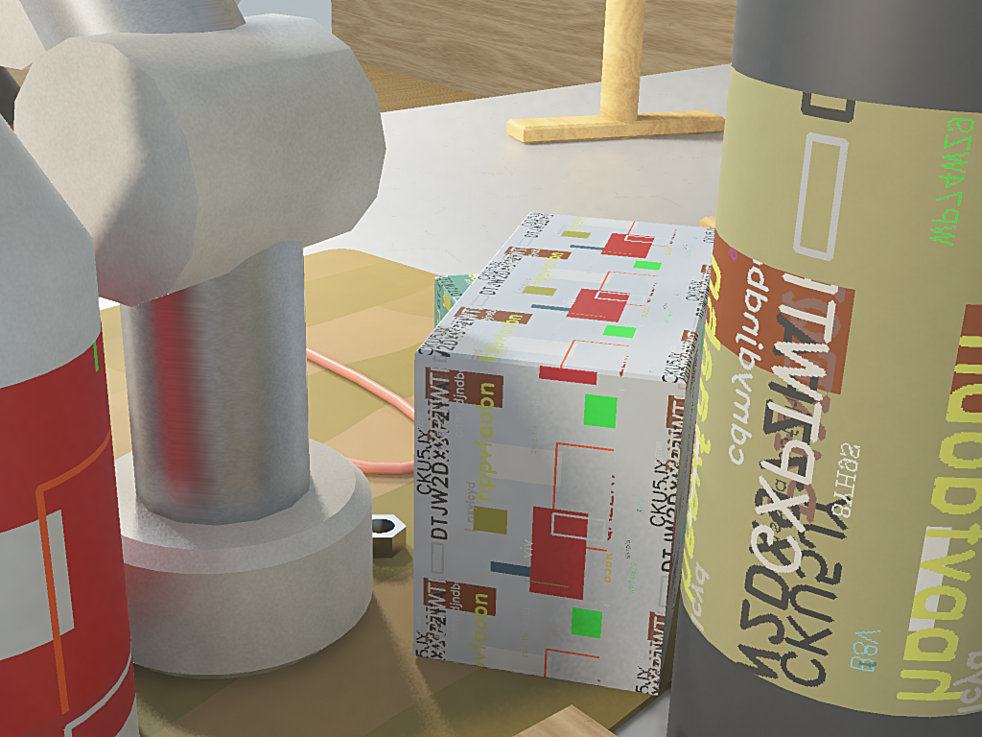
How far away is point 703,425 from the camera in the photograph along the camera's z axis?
0.817 feet

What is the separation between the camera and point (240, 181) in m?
0.258

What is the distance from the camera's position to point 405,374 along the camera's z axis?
1.570ft

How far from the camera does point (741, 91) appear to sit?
0.222 metres

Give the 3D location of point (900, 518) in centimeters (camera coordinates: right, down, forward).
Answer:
(7.0, 2.6, 21.9)

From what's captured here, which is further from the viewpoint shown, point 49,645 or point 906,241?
point 49,645

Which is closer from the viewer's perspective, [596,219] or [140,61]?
[140,61]

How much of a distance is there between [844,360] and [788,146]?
0.121ft

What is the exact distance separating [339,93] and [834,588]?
0.149 metres

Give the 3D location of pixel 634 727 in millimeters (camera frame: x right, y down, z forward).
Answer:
(33, 82, 291)

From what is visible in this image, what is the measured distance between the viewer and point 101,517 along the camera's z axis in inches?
9.50

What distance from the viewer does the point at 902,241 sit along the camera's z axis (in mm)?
203

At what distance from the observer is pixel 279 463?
300 millimetres

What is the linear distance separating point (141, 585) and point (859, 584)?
159 mm

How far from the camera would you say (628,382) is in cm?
27.1

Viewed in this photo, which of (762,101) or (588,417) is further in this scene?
(588,417)

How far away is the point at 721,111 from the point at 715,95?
0.075m

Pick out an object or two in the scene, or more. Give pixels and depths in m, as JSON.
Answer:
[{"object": "nut", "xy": [387, 536], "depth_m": 0.351}]
